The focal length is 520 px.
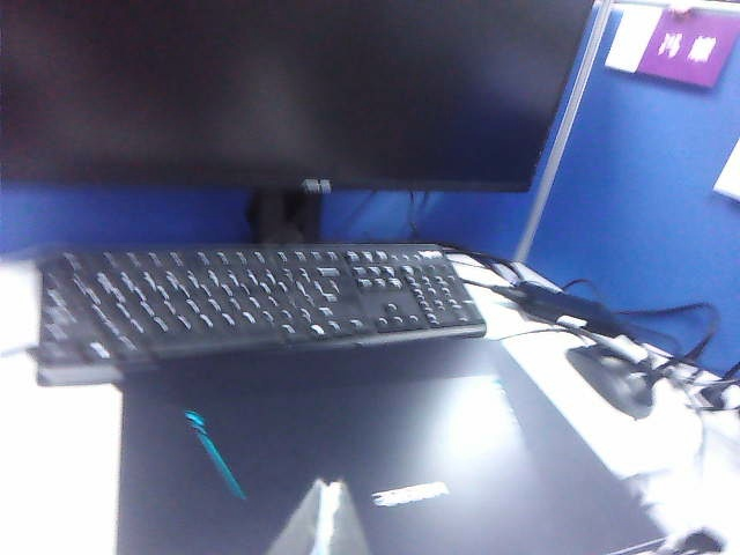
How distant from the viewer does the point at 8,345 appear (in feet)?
1.449

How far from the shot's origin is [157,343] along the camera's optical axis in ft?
1.465

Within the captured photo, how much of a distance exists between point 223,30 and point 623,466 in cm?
50.0

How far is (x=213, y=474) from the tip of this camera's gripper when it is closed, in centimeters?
27.4

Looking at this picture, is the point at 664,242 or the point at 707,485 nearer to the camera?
the point at 707,485

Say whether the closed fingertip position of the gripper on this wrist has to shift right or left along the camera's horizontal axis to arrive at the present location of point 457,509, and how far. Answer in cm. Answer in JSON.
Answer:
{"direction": "right", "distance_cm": 6.1}

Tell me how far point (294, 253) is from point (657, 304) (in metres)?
0.548

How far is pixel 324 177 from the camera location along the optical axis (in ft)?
1.778

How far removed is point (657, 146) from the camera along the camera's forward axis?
2.512 ft

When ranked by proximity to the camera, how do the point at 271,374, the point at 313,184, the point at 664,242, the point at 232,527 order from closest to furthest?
1. the point at 232,527
2. the point at 271,374
3. the point at 313,184
4. the point at 664,242

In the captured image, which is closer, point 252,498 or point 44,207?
point 252,498

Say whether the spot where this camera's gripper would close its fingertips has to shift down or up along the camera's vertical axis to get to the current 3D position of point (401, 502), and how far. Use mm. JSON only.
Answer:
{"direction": "down", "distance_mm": 110}

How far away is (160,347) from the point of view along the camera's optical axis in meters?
0.445

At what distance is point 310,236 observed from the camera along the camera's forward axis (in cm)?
62.0

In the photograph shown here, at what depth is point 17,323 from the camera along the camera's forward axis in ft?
1.547

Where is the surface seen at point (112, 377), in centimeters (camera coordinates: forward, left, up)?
(42.0, 21.3, -7.9)

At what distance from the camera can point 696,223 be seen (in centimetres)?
72.7

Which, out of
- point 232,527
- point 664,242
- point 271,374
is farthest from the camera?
point 664,242

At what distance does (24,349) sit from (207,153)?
225 mm

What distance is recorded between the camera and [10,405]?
0.382m

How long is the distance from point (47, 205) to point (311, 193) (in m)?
0.271

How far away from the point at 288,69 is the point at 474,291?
375 millimetres

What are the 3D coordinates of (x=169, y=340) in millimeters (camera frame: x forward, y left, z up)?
(453, 181, -53)

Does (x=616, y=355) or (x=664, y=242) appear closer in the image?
(x=616, y=355)

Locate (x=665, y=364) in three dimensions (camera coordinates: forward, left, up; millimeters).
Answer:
(623, -337, -101)

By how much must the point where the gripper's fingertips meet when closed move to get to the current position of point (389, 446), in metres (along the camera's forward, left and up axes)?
(0.293, -0.016, -0.086)

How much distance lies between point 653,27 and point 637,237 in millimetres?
302
